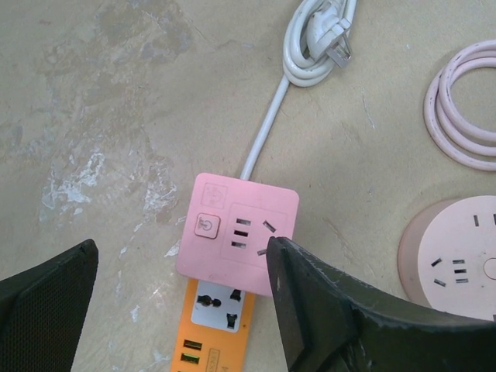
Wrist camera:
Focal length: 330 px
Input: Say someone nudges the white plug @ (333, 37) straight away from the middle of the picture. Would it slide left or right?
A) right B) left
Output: A)
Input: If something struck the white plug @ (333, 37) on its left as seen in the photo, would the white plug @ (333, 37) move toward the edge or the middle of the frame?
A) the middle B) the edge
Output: B)
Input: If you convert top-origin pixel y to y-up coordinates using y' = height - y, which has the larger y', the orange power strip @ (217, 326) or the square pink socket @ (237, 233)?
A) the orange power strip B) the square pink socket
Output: B)
